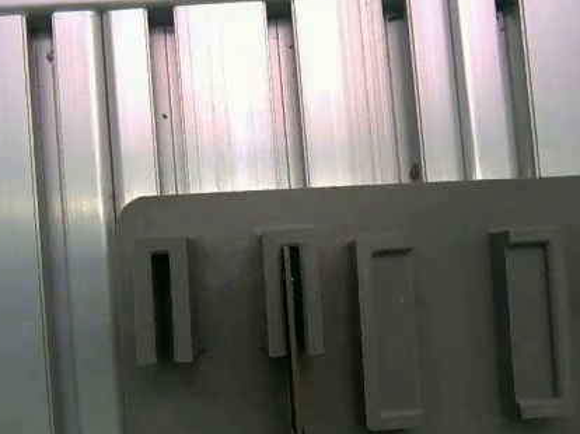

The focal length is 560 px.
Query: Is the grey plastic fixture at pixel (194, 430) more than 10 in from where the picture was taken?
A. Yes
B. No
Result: B. No
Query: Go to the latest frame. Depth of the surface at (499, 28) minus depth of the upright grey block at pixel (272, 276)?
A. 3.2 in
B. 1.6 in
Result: B. 1.6 in
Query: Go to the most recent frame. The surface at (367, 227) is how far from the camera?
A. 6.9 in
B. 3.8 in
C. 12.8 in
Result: A. 6.9 in
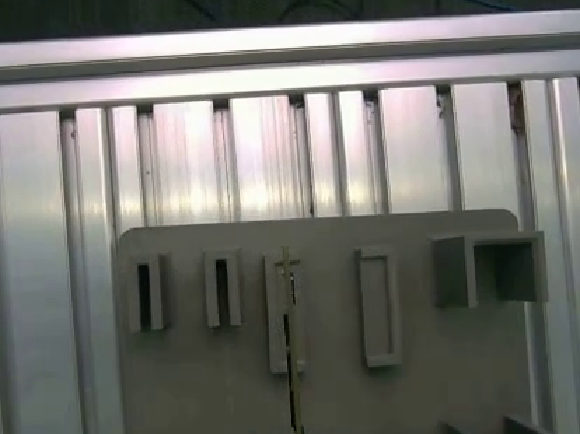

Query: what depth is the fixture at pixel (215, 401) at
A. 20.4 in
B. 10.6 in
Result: B. 10.6 in
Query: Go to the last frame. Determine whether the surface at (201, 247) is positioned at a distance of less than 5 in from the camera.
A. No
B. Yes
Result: A. No
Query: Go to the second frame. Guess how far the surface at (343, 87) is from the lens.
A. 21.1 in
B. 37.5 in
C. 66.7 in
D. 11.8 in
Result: D. 11.8 in
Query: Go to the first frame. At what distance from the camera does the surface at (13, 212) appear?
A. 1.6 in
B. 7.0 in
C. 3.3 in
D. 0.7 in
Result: B. 7.0 in
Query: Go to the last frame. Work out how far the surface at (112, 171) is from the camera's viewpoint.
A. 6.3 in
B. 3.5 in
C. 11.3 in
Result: C. 11.3 in
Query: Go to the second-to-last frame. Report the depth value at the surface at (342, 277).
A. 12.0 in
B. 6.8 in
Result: B. 6.8 in
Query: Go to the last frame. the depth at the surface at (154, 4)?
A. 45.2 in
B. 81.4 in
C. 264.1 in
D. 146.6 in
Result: A. 45.2 in
